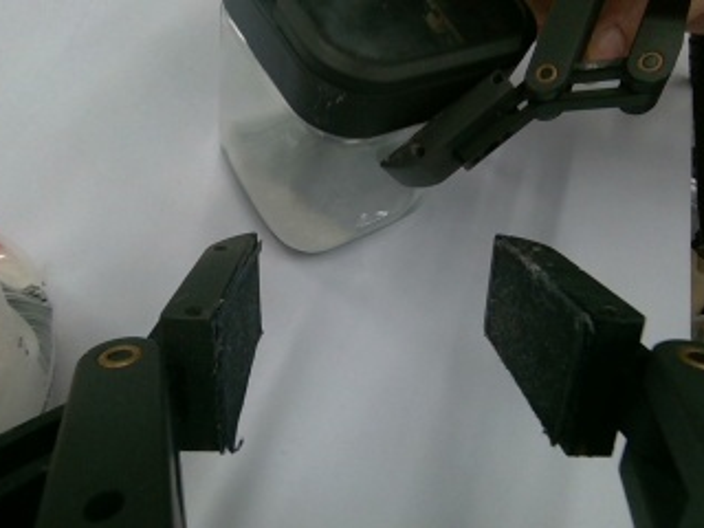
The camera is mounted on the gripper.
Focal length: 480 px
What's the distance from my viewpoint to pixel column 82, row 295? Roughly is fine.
15 centimetres.
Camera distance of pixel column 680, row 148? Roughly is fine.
27 centimetres.
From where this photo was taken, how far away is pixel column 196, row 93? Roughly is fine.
20 centimetres.
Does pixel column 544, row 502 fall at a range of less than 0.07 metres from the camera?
No.
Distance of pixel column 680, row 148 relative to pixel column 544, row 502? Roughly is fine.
21 centimetres.
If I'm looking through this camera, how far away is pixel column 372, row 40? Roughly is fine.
12 centimetres.
